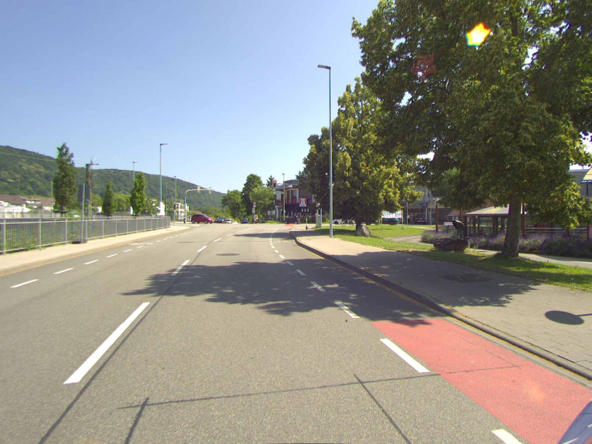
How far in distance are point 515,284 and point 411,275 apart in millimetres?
2057

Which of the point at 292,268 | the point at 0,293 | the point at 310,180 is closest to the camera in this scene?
the point at 0,293

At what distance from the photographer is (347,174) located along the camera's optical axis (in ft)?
80.9

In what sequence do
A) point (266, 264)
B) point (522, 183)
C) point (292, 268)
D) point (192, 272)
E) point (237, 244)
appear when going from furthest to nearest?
point (237, 244)
point (266, 264)
point (292, 268)
point (192, 272)
point (522, 183)

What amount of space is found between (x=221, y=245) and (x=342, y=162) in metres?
10.8

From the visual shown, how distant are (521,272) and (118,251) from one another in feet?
48.8

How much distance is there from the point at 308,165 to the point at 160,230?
16422 mm

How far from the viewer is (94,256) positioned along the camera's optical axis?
14.3 metres

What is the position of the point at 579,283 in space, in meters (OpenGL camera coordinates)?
(5.24, -1.10, -6.63)

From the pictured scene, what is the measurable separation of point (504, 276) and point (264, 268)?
5.96 meters

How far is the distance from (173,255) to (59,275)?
14.8 feet

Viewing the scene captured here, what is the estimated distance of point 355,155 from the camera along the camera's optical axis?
88.1 feet

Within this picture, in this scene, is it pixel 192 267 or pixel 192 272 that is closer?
pixel 192 272

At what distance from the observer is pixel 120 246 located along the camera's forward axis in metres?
18.8

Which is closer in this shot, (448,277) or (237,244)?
(448,277)

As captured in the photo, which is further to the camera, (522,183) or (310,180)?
(310,180)

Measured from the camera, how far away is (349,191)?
25.4 m

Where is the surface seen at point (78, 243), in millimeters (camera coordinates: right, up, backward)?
(-10947, -1038, -18887)

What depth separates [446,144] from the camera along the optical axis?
11.2m

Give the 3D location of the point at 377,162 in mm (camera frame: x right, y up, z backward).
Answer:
(6226, 4363, -27769)

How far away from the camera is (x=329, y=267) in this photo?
10.6 metres

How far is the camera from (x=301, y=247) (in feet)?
56.0

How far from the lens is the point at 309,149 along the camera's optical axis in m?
26.8
